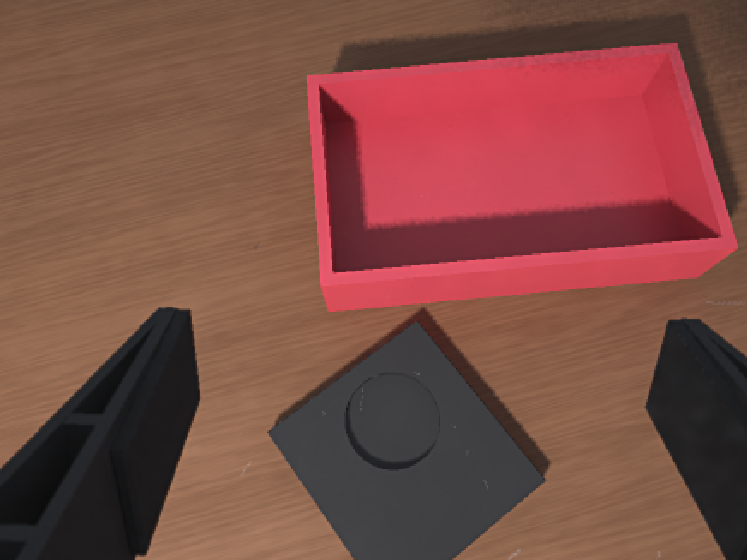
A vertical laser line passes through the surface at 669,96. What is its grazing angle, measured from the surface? 0 degrees
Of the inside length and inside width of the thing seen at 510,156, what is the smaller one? 9.4 centimeters
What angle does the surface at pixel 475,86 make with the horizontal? 90 degrees
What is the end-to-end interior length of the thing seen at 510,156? 16.6 centimeters
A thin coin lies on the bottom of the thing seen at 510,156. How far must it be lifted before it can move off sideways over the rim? 3.5 centimeters
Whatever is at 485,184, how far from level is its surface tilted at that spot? 0 degrees
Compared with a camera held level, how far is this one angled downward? 72 degrees
